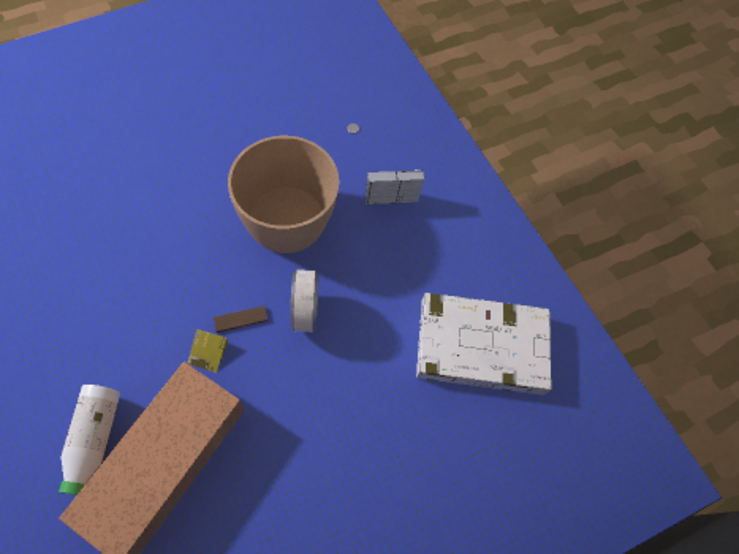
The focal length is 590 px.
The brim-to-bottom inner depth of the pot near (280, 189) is 99 mm.
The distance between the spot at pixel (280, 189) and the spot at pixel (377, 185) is 156 mm.
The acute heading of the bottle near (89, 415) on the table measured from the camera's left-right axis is 85°.
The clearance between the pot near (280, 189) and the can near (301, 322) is 43 mm.
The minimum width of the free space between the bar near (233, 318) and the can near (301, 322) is 35 mm.
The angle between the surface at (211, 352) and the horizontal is 25°.
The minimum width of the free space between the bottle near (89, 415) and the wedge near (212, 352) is 95 mm.
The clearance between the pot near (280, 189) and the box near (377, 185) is 54 mm.
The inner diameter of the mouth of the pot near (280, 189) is 146 mm.
